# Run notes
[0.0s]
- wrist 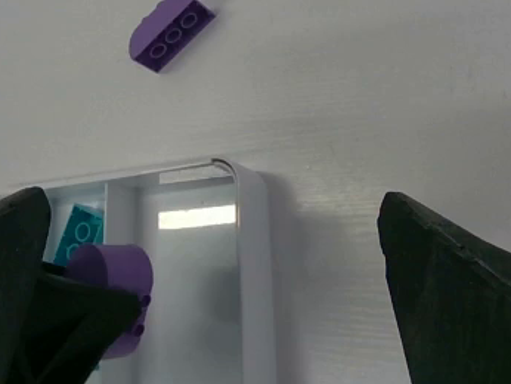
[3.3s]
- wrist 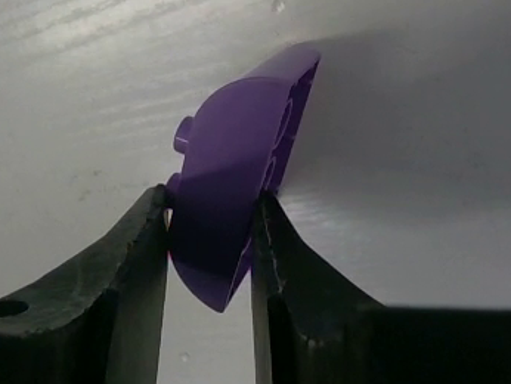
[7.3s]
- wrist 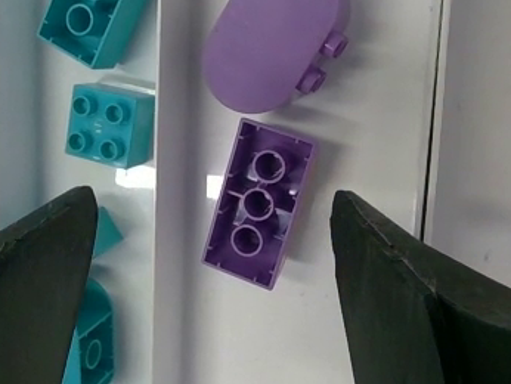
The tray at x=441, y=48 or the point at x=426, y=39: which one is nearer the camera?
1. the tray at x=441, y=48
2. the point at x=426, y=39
1
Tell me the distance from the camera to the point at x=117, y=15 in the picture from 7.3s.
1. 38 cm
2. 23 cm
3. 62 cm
2
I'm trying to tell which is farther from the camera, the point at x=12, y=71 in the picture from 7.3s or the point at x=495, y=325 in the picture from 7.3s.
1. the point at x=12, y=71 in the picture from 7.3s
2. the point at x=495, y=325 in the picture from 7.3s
1
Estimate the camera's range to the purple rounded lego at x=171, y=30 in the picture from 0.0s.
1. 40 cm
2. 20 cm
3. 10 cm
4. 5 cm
1
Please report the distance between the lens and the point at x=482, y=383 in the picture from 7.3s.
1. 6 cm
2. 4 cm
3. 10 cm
1
